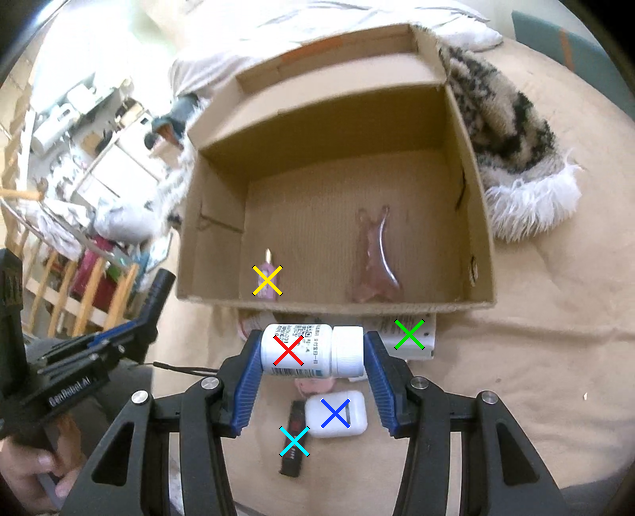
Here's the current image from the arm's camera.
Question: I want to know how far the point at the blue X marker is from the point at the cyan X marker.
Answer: 5.0cm

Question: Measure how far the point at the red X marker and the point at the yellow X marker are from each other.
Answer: 19.0cm

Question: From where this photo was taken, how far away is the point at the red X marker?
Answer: 10.1cm

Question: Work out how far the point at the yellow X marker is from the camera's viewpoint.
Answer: 28.4cm

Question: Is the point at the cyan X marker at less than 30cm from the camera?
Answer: yes

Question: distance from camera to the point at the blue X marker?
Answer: 18.4cm

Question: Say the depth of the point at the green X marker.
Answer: 17.1cm

